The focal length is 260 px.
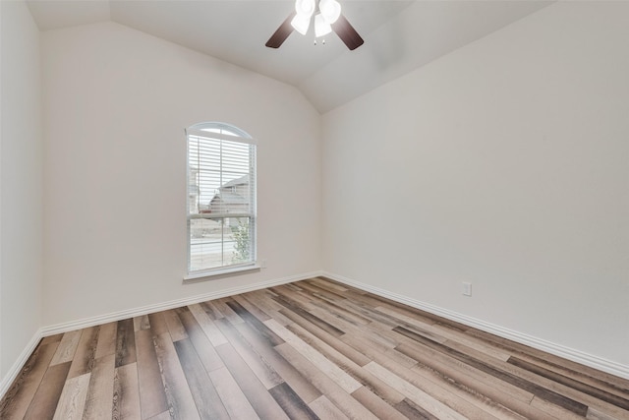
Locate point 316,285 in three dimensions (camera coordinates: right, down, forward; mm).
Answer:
(36, 1117, 3844)

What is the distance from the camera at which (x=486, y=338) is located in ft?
7.55

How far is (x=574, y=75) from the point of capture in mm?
1966

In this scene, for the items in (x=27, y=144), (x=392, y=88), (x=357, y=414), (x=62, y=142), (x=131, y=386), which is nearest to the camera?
(x=357, y=414)

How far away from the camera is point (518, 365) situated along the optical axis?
192 centimetres

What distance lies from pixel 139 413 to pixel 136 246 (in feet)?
5.82

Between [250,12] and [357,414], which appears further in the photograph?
[250,12]

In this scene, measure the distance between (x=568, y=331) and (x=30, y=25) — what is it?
16.3 ft

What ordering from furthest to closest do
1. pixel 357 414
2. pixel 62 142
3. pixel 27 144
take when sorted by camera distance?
1. pixel 62 142
2. pixel 27 144
3. pixel 357 414

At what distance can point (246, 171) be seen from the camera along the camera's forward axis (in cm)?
363

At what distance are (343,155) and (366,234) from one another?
125 cm

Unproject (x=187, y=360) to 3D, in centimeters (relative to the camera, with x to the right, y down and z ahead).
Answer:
(-98, 115, 200)

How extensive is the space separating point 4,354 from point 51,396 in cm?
45

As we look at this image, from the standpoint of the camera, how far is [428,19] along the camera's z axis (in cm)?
249

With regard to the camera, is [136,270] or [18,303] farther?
[136,270]

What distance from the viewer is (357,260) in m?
3.78

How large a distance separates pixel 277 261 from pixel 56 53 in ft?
10.6

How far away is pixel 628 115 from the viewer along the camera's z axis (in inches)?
69.6

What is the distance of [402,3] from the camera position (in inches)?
95.5

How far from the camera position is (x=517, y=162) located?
7.40ft

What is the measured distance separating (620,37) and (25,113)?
4.41m

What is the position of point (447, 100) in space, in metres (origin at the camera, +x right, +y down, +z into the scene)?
(1.39, -1.14, 2.72)

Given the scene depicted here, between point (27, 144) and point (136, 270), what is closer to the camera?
point (27, 144)
